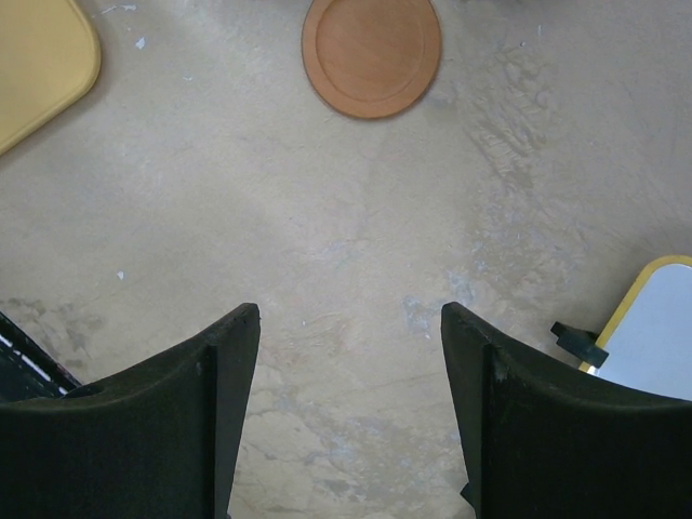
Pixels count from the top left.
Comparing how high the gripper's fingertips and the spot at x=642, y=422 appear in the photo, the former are higher.
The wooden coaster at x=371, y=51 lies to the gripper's right.
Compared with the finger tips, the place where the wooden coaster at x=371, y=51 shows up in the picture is higher.
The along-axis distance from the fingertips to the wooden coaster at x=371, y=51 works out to 19.7 centimetres.
